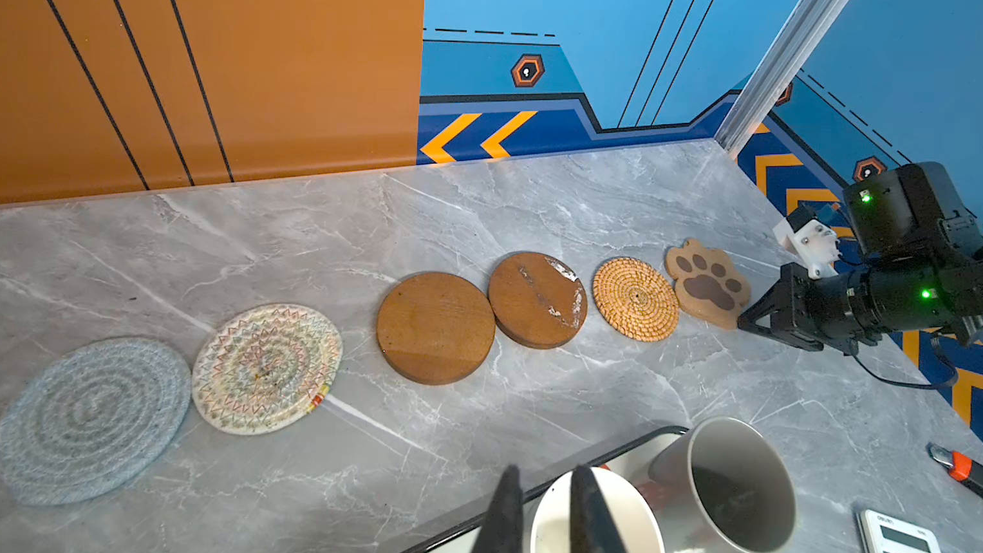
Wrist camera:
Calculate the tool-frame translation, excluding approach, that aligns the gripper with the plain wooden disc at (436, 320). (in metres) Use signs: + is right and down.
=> (-0.102, 0.157)
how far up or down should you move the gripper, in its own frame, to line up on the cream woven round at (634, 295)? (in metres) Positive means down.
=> 0.191
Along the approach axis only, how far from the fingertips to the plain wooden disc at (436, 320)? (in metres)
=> 0.279
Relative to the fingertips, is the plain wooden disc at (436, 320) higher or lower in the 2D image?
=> higher
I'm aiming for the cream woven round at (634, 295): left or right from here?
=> right
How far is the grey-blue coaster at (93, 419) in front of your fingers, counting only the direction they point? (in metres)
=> 0.162
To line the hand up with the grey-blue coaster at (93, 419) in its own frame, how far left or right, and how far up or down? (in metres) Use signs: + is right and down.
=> (-0.317, 0.151)
